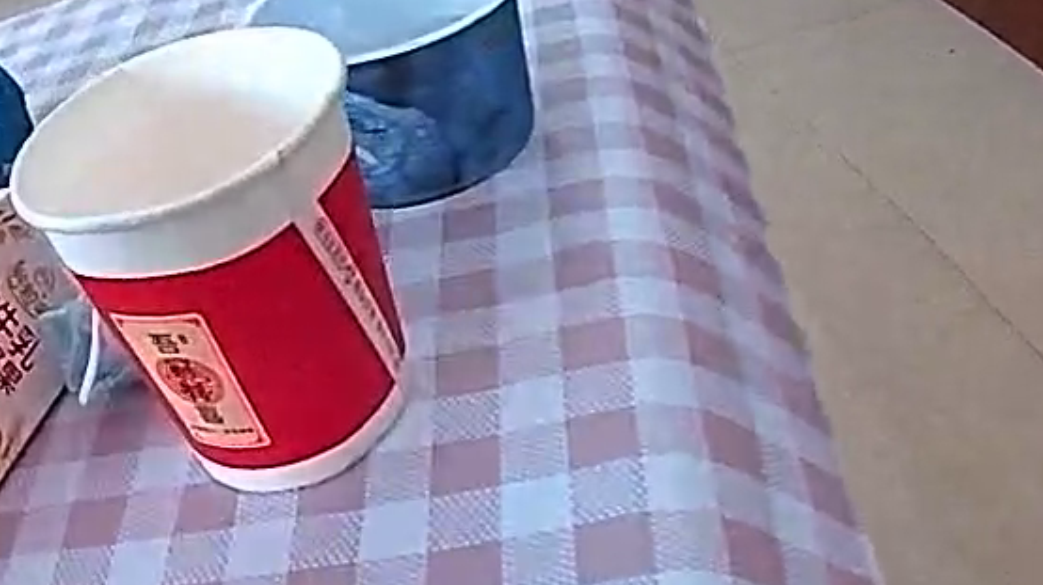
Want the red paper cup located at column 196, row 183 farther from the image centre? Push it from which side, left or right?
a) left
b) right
b)

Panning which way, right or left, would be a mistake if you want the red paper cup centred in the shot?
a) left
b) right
b)

